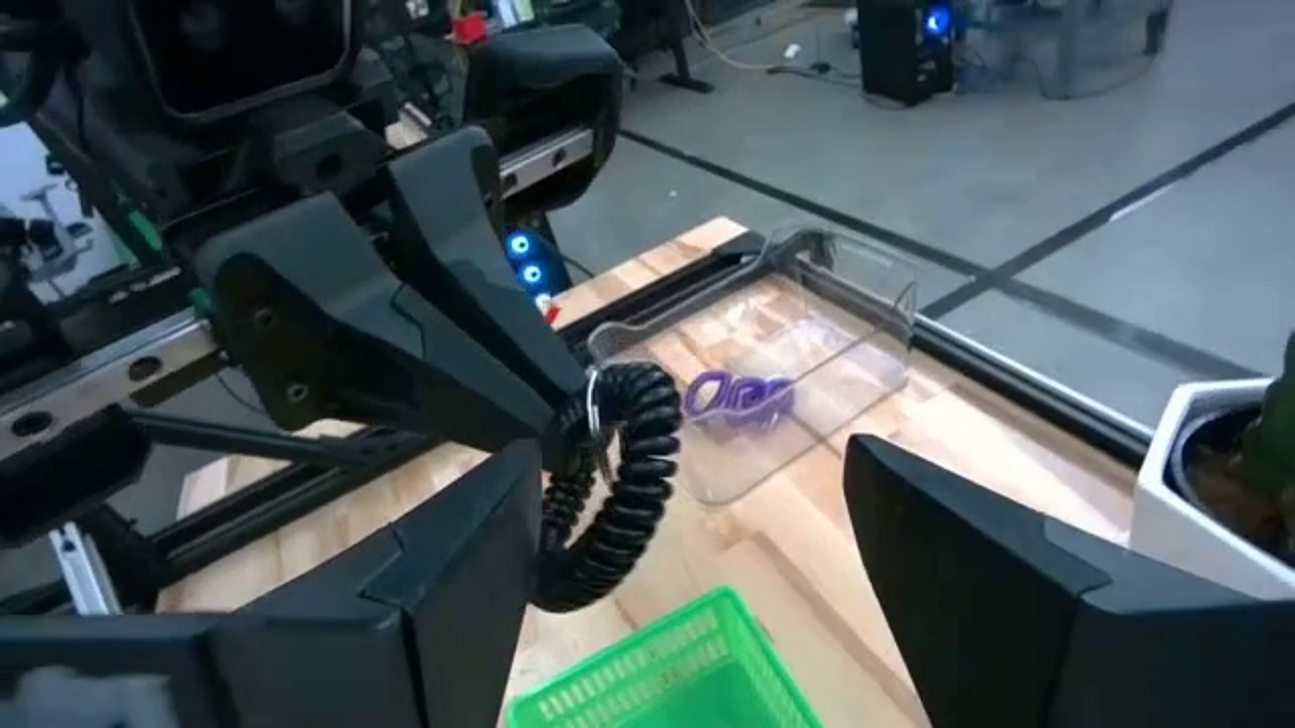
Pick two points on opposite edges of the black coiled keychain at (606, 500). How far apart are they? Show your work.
Physical size ≈ 4.7 cm
Edges: (592, 601), (627, 365)
Size in pixels = √((627 - 592)² + (601 - 365)²) = 239 px
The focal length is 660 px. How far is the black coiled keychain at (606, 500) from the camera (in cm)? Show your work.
Depth = focal length × physical size / size in pixels = 660 × 4.7 / 239 = 13.0 cm
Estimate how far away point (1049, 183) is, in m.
2.47
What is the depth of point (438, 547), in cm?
6.7
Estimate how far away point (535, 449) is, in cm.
9.9
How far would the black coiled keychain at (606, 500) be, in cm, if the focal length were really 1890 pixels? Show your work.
Depth = focal length × physical size / size in pixels = 1890 × 4.7 / 239 = 37.2 cm
